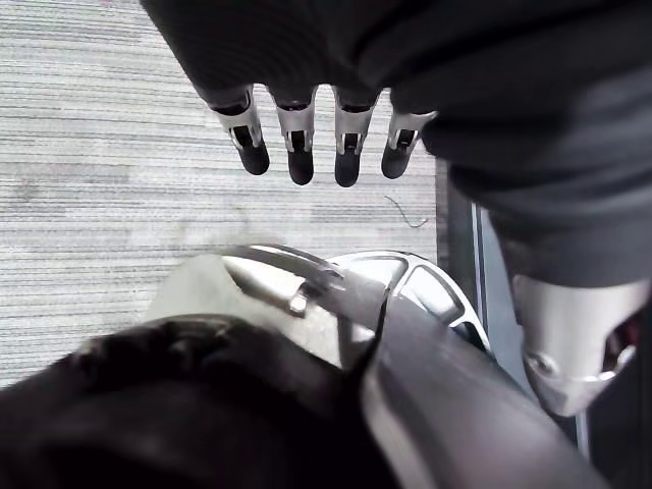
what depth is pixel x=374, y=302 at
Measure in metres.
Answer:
0.145 m
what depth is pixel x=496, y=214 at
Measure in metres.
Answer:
0.074 m
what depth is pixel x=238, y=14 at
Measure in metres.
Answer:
0.064 m
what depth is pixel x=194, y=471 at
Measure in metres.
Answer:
0.073 m
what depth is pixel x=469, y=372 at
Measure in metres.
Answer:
0.115 m
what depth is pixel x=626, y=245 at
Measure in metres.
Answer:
0.063 m
